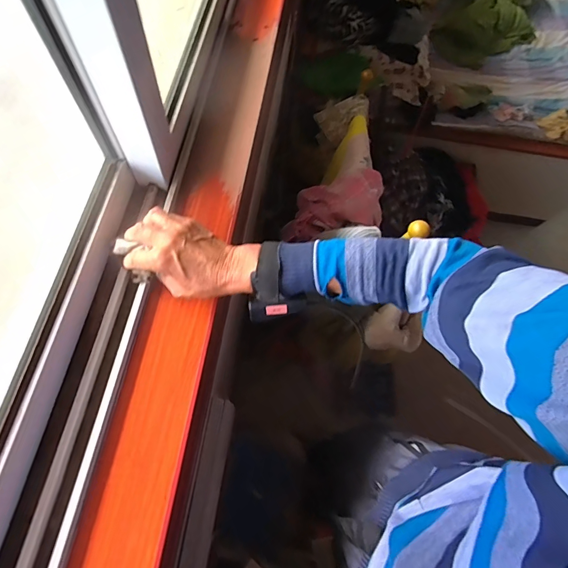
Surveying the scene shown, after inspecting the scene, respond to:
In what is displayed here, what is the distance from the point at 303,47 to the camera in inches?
66.15

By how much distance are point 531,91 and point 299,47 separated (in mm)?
1490

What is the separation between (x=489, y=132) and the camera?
2.196 metres

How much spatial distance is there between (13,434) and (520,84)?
2771mm

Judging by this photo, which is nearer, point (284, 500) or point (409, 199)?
point (284, 500)

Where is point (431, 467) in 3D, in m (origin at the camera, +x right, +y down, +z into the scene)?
(0.202, 0.250, 0.561)

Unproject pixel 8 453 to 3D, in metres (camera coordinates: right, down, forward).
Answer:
(-0.269, 0.163, 0.357)

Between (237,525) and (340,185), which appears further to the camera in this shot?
(237,525)

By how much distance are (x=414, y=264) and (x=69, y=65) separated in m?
0.385

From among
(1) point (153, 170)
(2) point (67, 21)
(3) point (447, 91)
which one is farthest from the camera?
(3) point (447, 91)

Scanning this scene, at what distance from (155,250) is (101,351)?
147 millimetres

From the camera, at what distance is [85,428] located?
0.414m

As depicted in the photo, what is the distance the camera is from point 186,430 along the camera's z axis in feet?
1.441

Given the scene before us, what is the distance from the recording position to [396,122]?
1.981 m

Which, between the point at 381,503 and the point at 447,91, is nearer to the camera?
the point at 381,503

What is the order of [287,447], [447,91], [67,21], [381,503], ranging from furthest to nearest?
[447,91] > [287,447] > [381,503] > [67,21]

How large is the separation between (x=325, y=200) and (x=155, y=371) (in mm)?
673

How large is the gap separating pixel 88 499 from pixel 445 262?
0.437 metres

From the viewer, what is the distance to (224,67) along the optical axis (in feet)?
2.043

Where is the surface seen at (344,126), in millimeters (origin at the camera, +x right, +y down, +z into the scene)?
(183, -482, 1091)

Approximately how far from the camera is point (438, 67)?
6.363ft

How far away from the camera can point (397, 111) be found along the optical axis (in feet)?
6.412

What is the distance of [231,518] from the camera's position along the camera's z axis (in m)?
1.081
